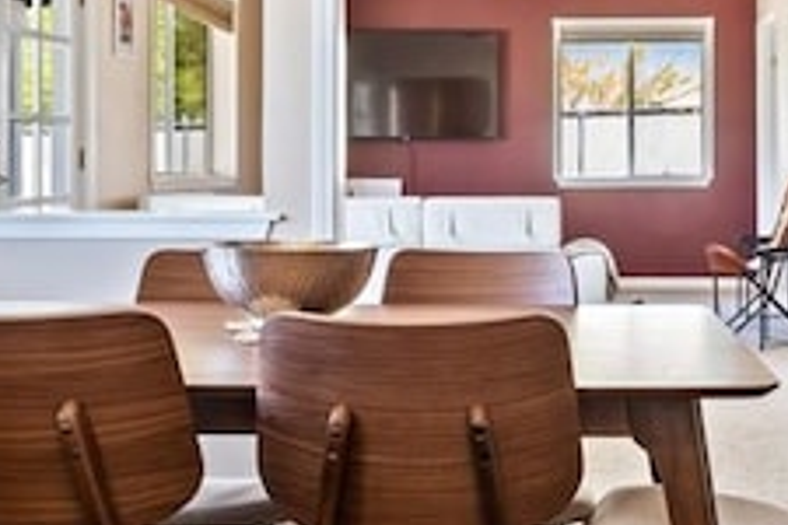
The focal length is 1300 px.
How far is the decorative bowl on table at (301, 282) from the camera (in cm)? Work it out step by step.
Edges: (205, 267), (376, 262)
True size ≈ 25.6 cm
Apparent size = sqrt((376 - 205)^2 + (267 - 262)^2) = 171 px
Distance from the camera = focal length * true size / apparent size = 1300 * 25.6 / 171 = 194.6 cm
